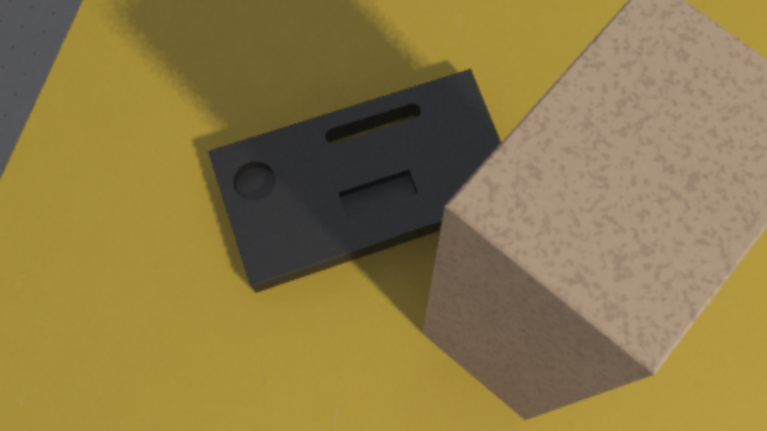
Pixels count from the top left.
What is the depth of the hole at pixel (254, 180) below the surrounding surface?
8 millimetres
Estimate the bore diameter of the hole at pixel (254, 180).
22 millimetres
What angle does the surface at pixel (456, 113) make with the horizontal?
0°
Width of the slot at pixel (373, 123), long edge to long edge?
9 millimetres
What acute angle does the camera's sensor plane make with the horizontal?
18°
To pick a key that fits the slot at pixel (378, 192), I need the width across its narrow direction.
14 millimetres
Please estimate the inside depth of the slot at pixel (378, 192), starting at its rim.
7 millimetres
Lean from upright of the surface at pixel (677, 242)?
90°
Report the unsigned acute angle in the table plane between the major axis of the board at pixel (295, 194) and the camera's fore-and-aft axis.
74°
